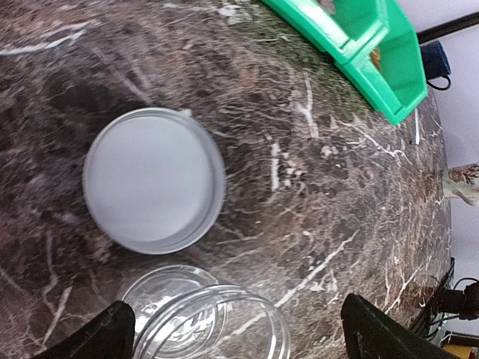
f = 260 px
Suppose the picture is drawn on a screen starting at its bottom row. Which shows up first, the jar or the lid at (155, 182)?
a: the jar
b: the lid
a
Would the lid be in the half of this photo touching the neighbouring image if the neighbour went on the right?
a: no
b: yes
a
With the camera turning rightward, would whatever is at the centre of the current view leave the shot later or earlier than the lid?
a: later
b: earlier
a
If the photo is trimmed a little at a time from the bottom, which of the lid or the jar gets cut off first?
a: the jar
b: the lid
a
